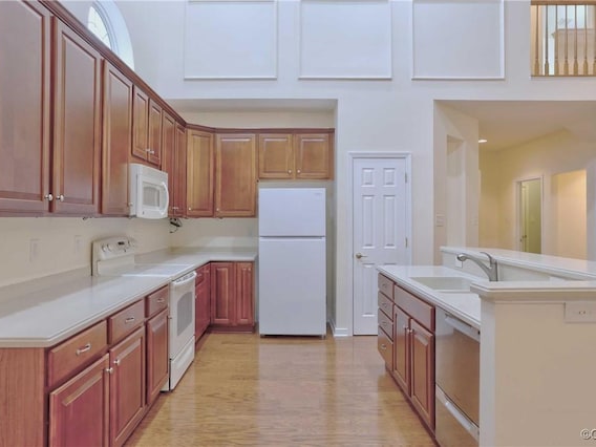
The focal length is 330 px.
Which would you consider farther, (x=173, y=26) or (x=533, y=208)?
(x=533, y=208)

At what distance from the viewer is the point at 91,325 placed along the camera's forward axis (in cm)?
152

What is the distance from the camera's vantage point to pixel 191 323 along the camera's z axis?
121 inches

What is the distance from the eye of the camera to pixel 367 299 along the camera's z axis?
12.4 feet

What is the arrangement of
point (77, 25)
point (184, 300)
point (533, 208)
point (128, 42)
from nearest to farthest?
point (77, 25) < point (184, 300) < point (128, 42) < point (533, 208)

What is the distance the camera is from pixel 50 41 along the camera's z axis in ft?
5.49

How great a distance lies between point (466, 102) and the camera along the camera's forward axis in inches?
151

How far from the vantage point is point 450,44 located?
12.4 ft

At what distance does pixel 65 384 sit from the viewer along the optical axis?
1.35 m

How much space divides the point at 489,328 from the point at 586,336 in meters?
0.33

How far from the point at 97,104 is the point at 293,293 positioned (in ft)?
8.30

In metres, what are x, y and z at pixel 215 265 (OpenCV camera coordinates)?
(-0.95, 0.49, 3.84)

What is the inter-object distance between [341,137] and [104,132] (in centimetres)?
244

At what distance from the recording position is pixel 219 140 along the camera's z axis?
4.08m

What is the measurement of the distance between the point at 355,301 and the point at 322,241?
0.81m

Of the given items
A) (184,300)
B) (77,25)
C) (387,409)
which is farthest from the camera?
(184,300)

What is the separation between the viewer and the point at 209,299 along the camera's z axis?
3.76 m

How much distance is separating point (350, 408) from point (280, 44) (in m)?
3.77

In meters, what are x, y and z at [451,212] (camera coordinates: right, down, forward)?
(2.05, -0.15, 4.28)

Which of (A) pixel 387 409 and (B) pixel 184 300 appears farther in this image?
(B) pixel 184 300

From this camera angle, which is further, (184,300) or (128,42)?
(128,42)

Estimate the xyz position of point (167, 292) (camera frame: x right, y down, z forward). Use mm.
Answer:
(-980, 518, 2509)

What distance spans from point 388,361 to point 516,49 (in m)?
3.80
